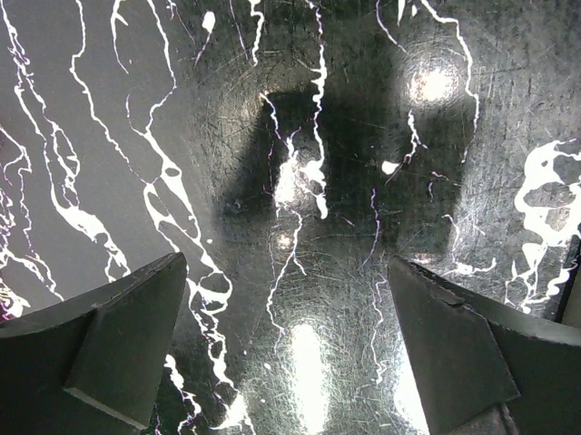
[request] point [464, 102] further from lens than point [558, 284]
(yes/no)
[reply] no
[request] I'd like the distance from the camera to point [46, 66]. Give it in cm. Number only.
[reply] 15.5
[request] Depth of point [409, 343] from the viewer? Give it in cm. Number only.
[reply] 12.5
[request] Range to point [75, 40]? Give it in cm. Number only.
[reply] 14.8
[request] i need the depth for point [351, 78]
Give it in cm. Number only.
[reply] 13.3
